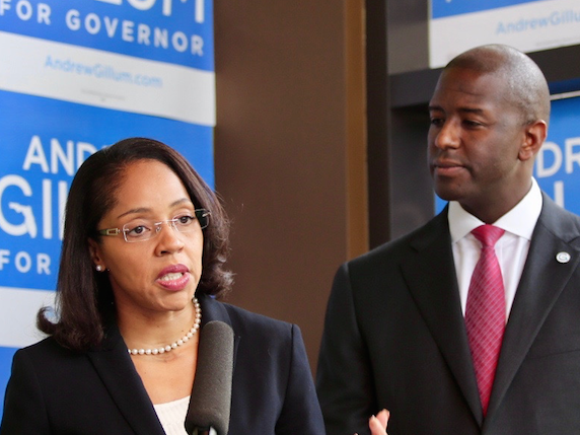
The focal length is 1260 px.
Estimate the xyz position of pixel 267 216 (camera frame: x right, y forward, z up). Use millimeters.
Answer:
(-90, 5017, 4)

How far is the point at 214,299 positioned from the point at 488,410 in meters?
0.74

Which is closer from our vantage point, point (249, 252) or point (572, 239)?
point (572, 239)

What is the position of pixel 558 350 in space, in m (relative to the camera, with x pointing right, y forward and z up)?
(0.65, 3.03, -0.32)

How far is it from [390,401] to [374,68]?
78.3 inches

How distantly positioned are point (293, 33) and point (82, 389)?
2.67 meters

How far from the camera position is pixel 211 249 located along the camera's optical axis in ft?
9.01

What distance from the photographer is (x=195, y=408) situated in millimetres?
1992

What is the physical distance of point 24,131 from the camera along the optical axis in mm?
4553

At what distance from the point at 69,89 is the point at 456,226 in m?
1.98

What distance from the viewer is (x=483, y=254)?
10.5 feet

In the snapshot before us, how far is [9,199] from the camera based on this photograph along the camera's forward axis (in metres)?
4.46

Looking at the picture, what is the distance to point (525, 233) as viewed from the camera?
3.21 metres

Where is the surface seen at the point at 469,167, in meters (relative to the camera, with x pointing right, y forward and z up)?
(0.45, 3.15, 0.12)

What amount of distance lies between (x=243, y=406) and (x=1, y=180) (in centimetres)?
212

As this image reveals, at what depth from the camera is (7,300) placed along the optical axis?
4.40 metres

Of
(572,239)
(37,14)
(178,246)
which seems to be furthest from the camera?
(37,14)

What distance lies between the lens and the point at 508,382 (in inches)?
119

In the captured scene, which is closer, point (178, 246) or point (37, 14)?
point (178, 246)

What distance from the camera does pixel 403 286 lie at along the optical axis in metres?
3.29

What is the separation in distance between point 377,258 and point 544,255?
0.47 metres

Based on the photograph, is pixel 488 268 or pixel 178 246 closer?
pixel 178 246

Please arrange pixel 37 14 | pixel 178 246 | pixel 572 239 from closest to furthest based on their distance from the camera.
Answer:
pixel 178 246 → pixel 572 239 → pixel 37 14
